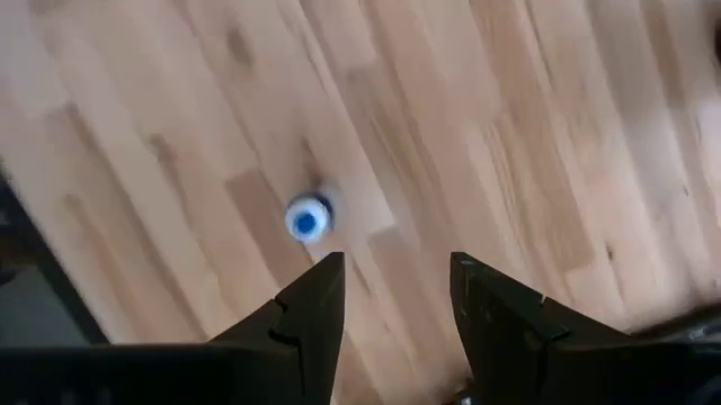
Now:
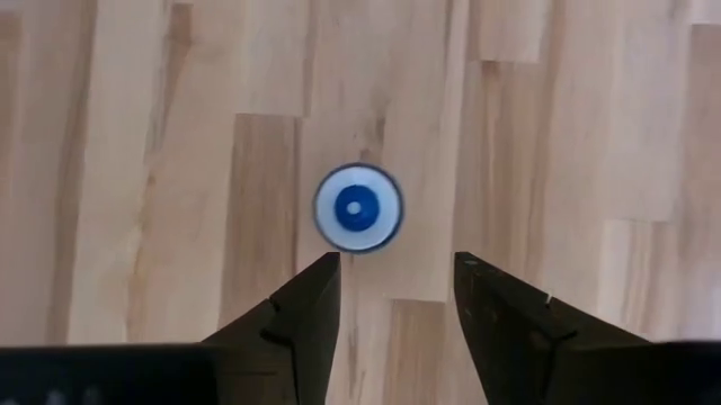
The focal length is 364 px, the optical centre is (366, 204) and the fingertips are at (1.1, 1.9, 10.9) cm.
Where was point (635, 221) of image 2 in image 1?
[483, 125]
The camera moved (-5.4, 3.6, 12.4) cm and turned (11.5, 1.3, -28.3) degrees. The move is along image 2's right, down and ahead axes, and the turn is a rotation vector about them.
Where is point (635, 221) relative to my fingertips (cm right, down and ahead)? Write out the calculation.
Same point in image 1: (483, 125)
Lens distortion: small
Without the rotation = (483, 125) rotated by (-11.5, -1.3, 28.3) degrees = (479, 258)
Disparity in x = 479 − 635 = -156 px
Pixels from centre = 479 − 366 = 113 px
Depth = (focal length × move right − pixels from centre × move ahead) ÷ disparity = (364 × (-5.4) − 113 × 12.4) ÷ (-156) = (-1965.6 − 1401.2) ÷ (-156) = -3366.8 ÷ (-156) = 21.6 cm
Right of the camera ≈ 16.2 cm
Down from the camera ≈ 1.0 cm
Offset = (right, down, depth) − fingertips = (16.2, 1.0, 21.6) − (1.1, 1.9, 10.9) = (15.1, -0.9, 10.7) cm
Between the fingers? no
